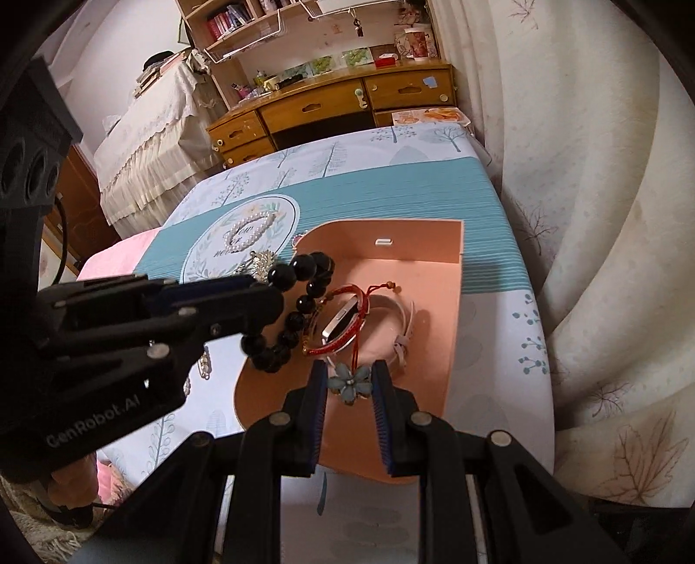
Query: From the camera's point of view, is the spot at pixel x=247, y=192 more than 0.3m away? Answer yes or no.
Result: yes
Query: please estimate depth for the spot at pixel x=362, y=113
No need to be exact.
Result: ~90cm
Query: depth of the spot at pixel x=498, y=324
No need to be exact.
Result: ~18cm
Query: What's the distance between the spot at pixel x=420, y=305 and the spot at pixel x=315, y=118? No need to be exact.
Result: ~110cm
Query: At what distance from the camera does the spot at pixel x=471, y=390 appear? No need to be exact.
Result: ~16cm
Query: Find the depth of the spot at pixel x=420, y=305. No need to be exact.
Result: ~20cm
